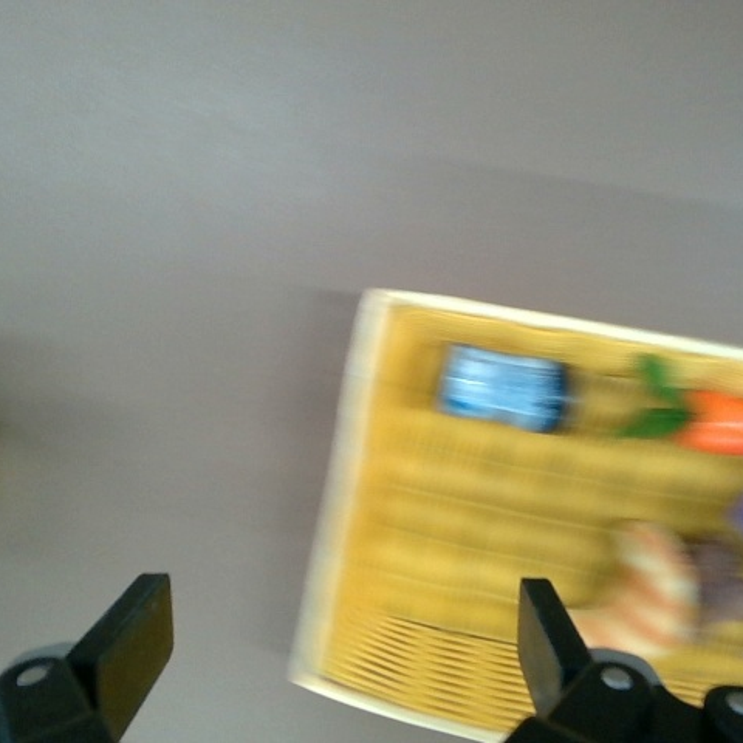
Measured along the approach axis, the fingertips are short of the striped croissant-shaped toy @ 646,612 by 22.9 cm.
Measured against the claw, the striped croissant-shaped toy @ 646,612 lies right.
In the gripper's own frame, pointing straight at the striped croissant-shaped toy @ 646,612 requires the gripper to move down.
